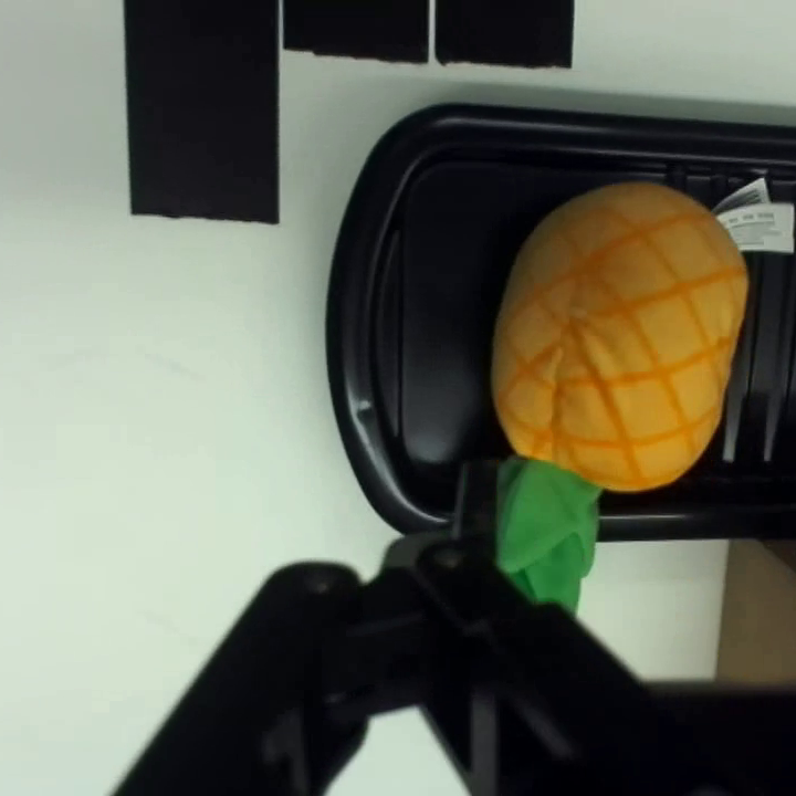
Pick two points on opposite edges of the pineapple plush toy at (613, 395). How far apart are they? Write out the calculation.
Real size ≈ 7.5 cm
Endpoints: (493, 368), (719, 420)
Apparent size = sqrt((719 - 493)^2 + (420 - 368)^2) = 232 px
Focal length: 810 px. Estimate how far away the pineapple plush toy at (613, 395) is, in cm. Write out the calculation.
Depth = focal length * real size / apparent size = 810 * 7.5 / 232 = 26.2 cm
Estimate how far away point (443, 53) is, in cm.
28.8
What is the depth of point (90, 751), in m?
0.33
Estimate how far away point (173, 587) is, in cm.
31.5
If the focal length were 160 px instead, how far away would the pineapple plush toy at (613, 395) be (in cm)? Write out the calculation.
Depth = focal length * real size / apparent size = 160 * 7.5 / 232 = 5.2 cm
